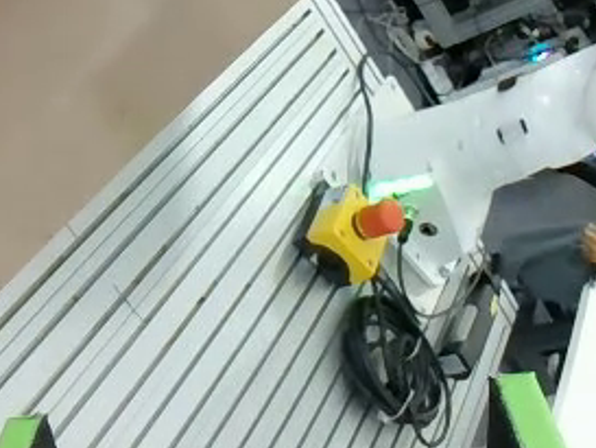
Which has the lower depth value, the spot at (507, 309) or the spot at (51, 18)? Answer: The spot at (51, 18)
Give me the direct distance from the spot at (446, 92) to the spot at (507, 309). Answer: Around 1693 millimeters
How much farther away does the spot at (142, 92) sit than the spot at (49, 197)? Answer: Around 75 millimeters
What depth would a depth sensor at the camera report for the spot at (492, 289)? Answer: Around 1074 millimeters
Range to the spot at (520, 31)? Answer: Around 2604 millimeters
